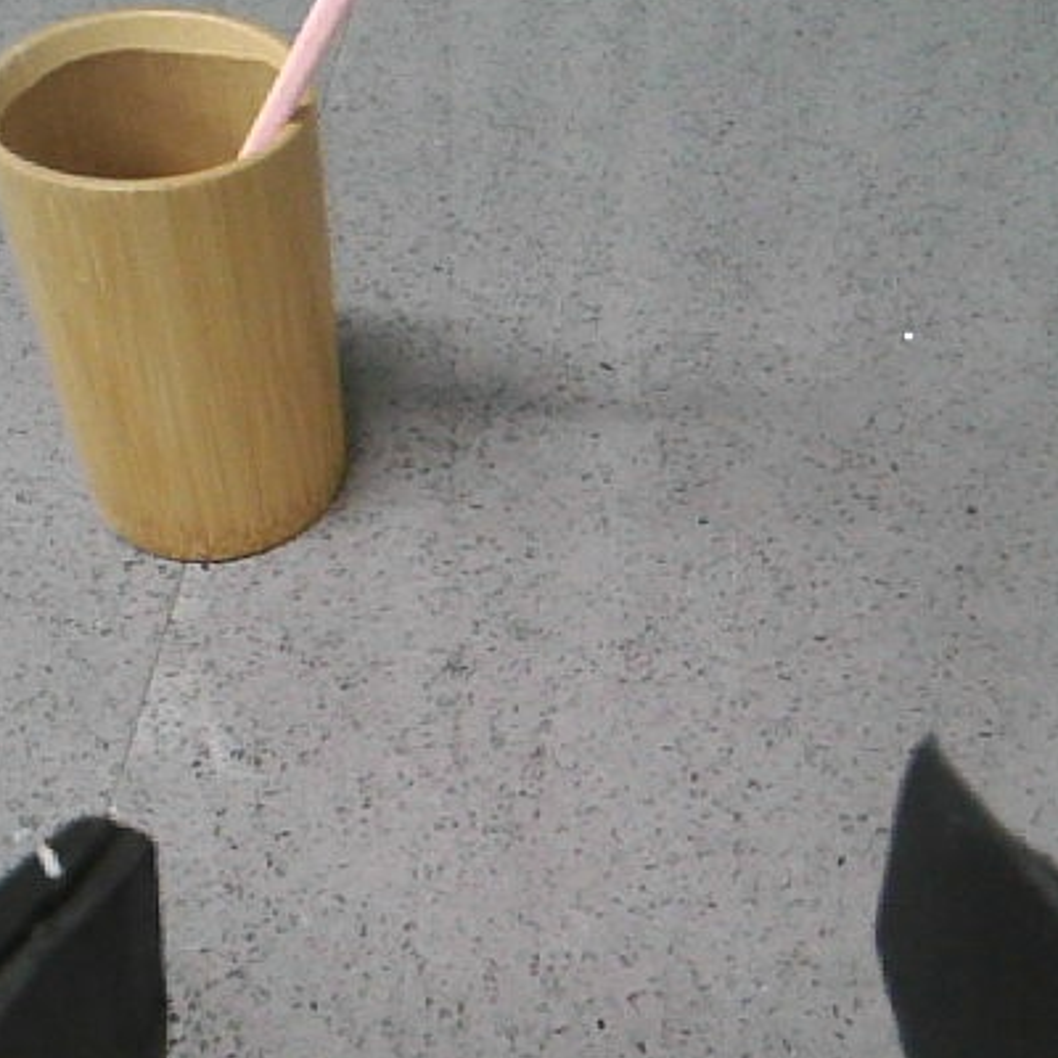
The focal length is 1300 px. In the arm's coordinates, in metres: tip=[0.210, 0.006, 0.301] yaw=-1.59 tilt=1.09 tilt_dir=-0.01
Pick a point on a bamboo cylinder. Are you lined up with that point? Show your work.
Bamboo cylinder: pixel (175, 263)
Going straight down, the gripper lands: below the picture
Gap right in the picture ≈ -0.079 m
Gap up in the picture ≈ 0.200 m
Picture right, in the arm's axes = (cos(yaw), sin(yaw)) = (cos(-1.59), sin(-1.59)) = (-0.019, -1.000)
Picture up, in the arm's axes = (-sin(yaw), cos(yaw)) = (1.000, -0.019)
Move = gap right × picture right + gap up × picture up = -0.079 × (-0.019, -1.000) + 0.200 × (1.000, -0.019) = (0.202, 0.075) m
New position = tip + move = (0.210, 0.006) + (0.202, 0.075) = (0.412, 0.081) m
Length of the move = √(0.202² + 0.075²) = 0.215 m
Lined up (within 0.02 m)? 0.215 ≥ 0.02, so no
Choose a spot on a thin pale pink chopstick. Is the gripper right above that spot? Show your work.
Thin pale pink chopstick: pixel (289, 83)
Going straight down, the gripper lands: below the picture
Gap right in the picture ≈ -0.050 m
Gap up in the picture ≈ 0.226 m
Picture right, in the arm's axes = (cos(yaw), sin(yaw)) = (cos(-1.59), sin(-1.59)) = (-0.019, -1.000)
Picture up, in the arm's axes = (-sin(yaw), cos(yaw)) = (1.000, -0.019)
Move = gap right × picture right + gap up × picture up = -0.050 × (-0.019, -1.000) + 0.226 × (1.000, -0.019) = (0.227, 0.046) m
New position = tip + move = (0.210, 0.006) + (0.227, 0.046) = (0.437, 0.052) m
Length of the move = √(0.227² + 0.046²) = 0.232 m
Lined up (within 0.02 m)? 0.232 ≥ 0.02, so no
